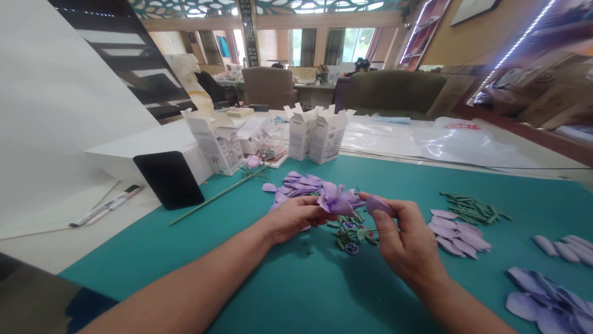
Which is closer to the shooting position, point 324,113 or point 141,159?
point 141,159

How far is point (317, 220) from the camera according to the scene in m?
0.302

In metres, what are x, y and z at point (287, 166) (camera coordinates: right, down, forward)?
(-0.029, -0.003, 0.558)

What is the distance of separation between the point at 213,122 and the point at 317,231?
443 millimetres

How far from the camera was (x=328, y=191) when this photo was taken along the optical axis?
287 millimetres

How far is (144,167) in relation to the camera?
33.3cm

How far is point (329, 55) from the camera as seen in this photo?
201.56 inches

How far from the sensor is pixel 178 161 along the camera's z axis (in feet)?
1.152

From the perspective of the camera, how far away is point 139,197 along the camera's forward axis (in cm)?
42.6

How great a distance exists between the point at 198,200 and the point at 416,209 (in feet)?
1.395

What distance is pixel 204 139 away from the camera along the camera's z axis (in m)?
0.409

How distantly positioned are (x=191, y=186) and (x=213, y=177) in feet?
0.391

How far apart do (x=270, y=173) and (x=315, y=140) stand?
7.58 inches

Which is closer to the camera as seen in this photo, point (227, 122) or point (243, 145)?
point (227, 122)

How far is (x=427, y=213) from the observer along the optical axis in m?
0.378

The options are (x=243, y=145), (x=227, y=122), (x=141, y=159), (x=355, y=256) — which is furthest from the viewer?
(x=243, y=145)

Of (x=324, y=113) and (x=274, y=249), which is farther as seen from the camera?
(x=324, y=113)

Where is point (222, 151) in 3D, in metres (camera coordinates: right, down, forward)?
(-0.192, -0.054, 0.438)

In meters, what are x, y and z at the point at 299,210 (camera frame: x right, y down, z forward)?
(0.005, 0.088, 0.250)

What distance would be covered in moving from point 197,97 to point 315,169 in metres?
0.827

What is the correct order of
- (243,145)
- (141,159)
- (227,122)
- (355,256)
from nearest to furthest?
(355,256) < (141,159) < (227,122) < (243,145)

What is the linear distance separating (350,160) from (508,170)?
0.549 meters

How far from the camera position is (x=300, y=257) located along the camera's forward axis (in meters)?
0.283
